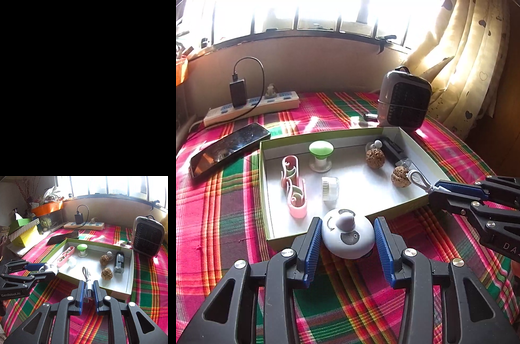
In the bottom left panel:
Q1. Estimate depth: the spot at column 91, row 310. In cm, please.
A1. Somewhere near 13.9 cm.

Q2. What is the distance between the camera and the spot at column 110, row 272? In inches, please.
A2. Estimated at 6.8 in.

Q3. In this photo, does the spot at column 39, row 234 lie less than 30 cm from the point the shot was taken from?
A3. No.

